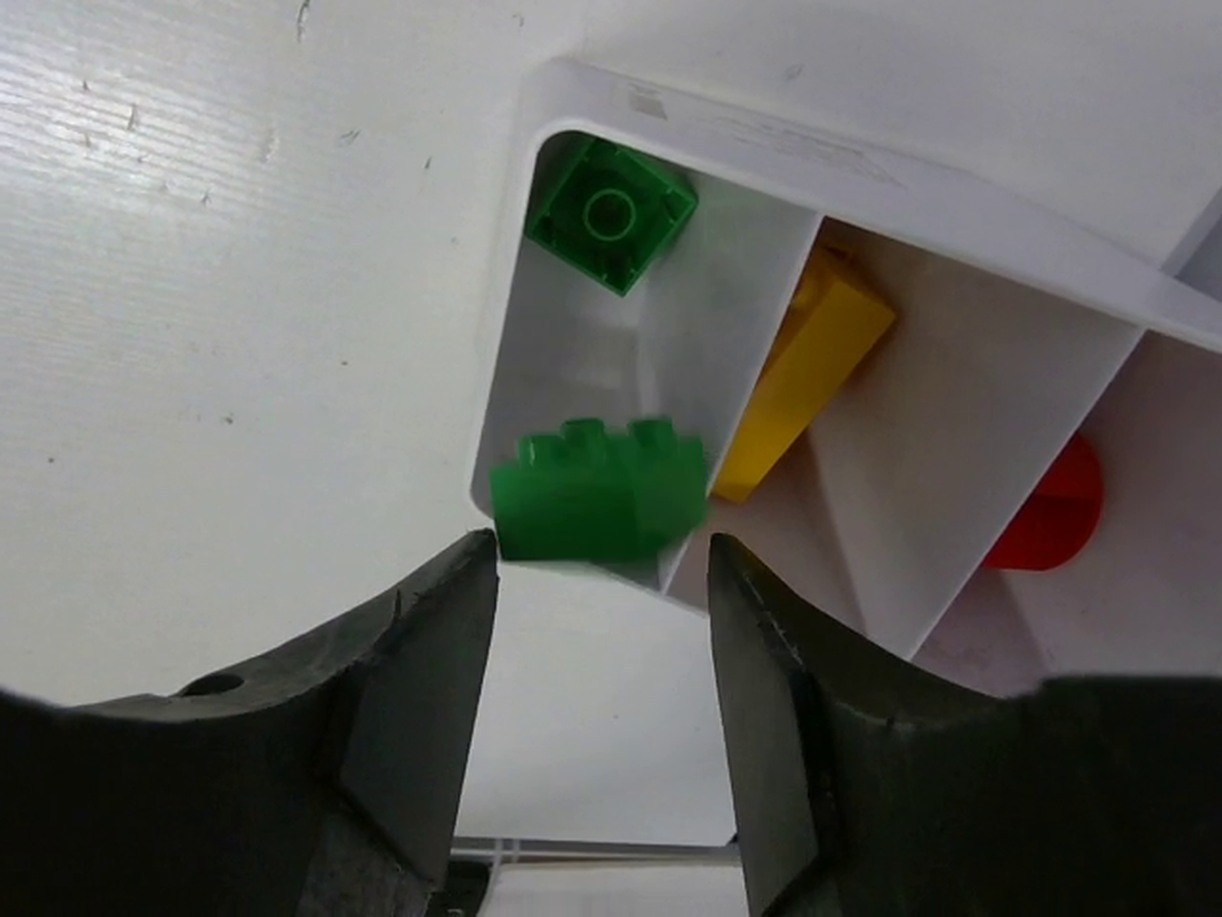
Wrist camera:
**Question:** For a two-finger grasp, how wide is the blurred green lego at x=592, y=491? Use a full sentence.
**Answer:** Width-wise, the blurred green lego at x=592, y=491 comes in at 29 mm.

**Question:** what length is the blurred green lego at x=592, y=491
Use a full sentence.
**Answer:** From one end to the other, the blurred green lego at x=592, y=491 is roughly 42 mm.

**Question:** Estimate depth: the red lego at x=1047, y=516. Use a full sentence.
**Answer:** The distance between the lens and the red lego at x=1047, y=516 is 171 mm.

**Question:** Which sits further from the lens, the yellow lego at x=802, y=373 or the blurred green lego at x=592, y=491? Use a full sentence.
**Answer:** Measured from the camera, the farther of the blurred green lego at x=592, y=491 and the yellow lego at x=802, y=373 is the yellow lego.

